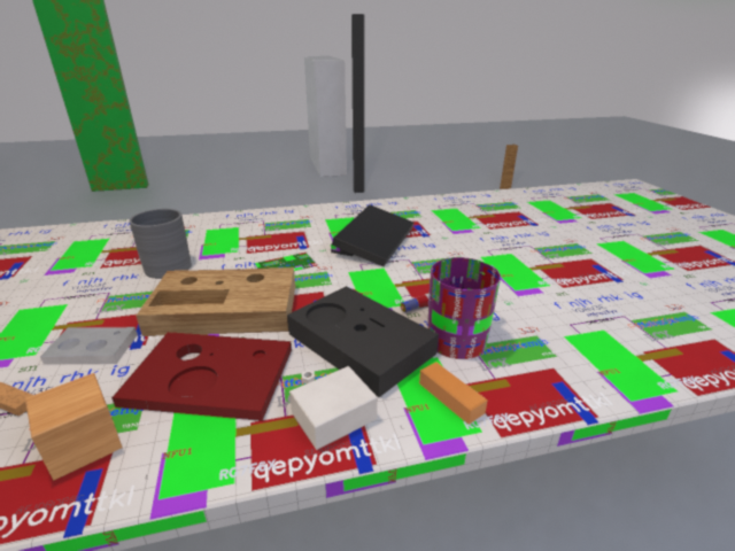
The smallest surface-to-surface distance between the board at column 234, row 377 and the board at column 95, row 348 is 1.5 in.
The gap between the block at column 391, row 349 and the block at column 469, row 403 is 0.7 in.
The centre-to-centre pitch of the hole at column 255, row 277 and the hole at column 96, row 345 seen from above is 7.7 in.
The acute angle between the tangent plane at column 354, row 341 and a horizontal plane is 0 degrees.
